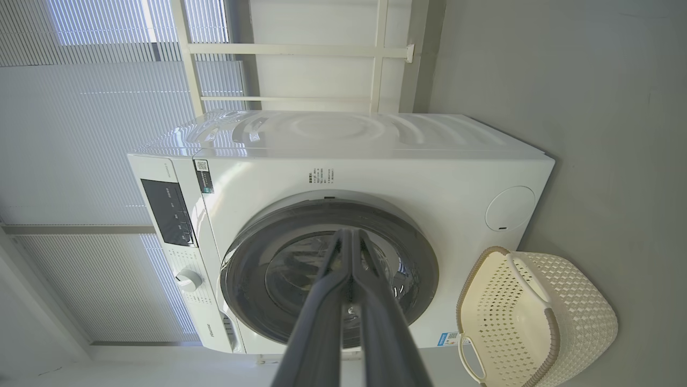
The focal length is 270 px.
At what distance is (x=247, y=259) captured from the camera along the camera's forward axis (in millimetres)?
500

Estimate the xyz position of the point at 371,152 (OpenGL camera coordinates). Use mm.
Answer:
(53, 74, -485)

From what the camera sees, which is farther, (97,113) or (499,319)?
(97,113)

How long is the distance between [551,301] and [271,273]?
0.505 metres

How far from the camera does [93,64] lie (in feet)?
3.714

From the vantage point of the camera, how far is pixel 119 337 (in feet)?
6.510

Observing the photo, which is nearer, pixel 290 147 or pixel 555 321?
pixel 555 321

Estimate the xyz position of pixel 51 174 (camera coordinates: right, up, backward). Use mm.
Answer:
(-1553, 101, -1343)

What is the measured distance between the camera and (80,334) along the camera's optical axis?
1946mm

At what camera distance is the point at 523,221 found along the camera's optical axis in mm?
535

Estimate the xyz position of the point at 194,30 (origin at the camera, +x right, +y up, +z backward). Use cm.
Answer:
(-60.9, 66.7, -106.3)

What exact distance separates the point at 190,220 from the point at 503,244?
640 mm

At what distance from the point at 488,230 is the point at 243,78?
42.92 inches

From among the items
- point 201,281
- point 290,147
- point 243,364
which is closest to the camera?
point 290,147

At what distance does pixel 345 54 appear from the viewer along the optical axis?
41.54 inches

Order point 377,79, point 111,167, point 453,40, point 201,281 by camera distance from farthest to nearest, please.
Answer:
1. point 111,167
2. point 377,79
3. point 453,40
4. point 201,281

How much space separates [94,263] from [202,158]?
1878 millimetres

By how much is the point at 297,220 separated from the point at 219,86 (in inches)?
38.35

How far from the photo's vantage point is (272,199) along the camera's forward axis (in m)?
0.483

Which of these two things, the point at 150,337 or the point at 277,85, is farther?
the point at 150,337

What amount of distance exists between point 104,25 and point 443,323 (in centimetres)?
169.9

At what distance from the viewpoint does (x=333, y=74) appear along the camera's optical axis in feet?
3.696

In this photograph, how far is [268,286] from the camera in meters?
0.598
